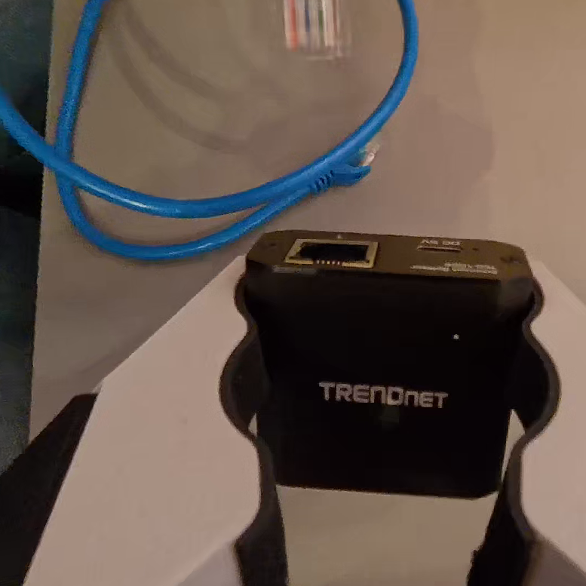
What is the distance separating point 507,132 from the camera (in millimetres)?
276

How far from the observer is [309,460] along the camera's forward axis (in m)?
0.12

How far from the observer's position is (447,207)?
0.885 ft

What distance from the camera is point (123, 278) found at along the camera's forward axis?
0.27 metres

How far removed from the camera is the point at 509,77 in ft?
0.93

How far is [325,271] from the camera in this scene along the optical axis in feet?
0.35

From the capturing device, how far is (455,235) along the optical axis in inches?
10.49
